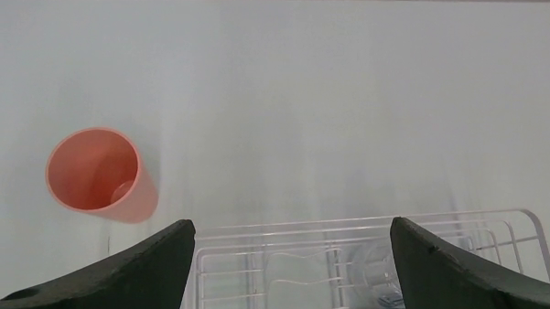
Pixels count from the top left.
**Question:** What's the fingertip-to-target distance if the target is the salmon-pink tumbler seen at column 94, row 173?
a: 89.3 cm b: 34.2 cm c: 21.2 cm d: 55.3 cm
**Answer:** b

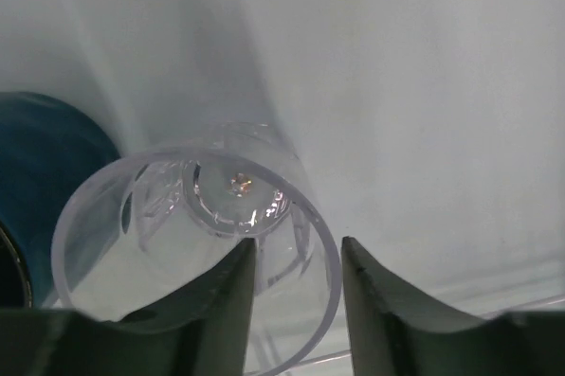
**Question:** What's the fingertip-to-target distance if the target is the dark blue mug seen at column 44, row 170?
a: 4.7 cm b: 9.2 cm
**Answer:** b

